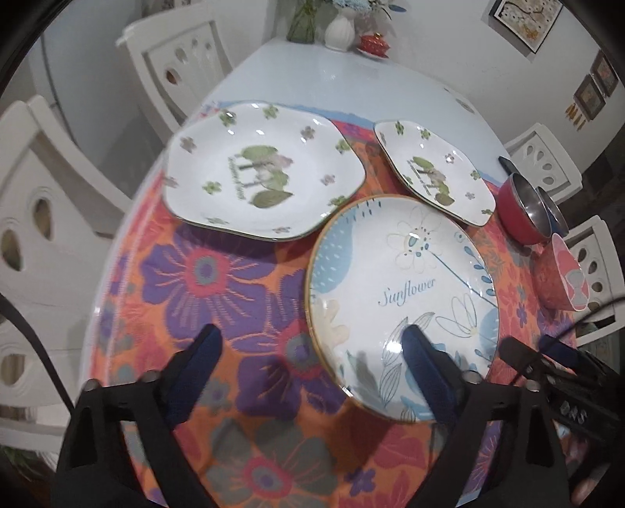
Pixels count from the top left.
closer to camera: the point at (211, 194) or the point at (305, 230)? Answer: The point at (305, 230)
What distance separates the point at (293, 428) from the camera in cm? Say it as you would aloud. Answer: Fourteen centimetres
Not the pixel distance, the real one: how far is the point at (305, 230) from the point at (196, 218) in cm? Say it as you would aloud. Answer: Eight centimetres
Kindly provide the distance between the point at (313, 374) and the point at (333, 238). (in cm) Say it as you would aloud. Answer: Ten centimetres
How far from the camera would you say the point at (313, 374) is in cm? Say it as you would aloud. Answer: Sixteen centimetres
Please report the distance between the lens and the point at (196, 218). (in cm) Say it as you would aloud. Answer: Seventeen centimetres
When you look at this photo, can you tell me which of the two, the point at (491, 142) or the point at (333, 238), is positioned farther away from the camera that took it? Answer: The point at (491, 142)
Give the 3D distance separating the point at (491, 142) and the point at (211, 194). (in cm) Say it as you would aloud. Answer: Seventy-three centimetres
